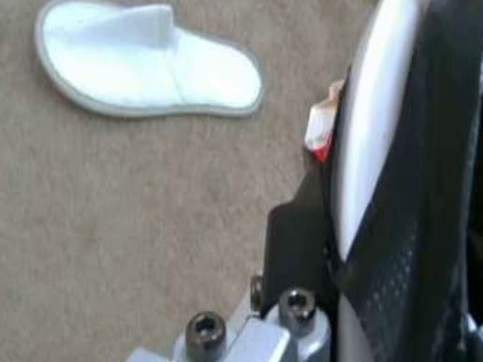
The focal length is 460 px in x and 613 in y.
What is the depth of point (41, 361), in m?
0.383
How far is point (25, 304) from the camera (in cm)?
38.9
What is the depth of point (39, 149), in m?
0.437
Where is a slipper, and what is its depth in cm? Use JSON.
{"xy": [123, 62], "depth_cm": 49.7}
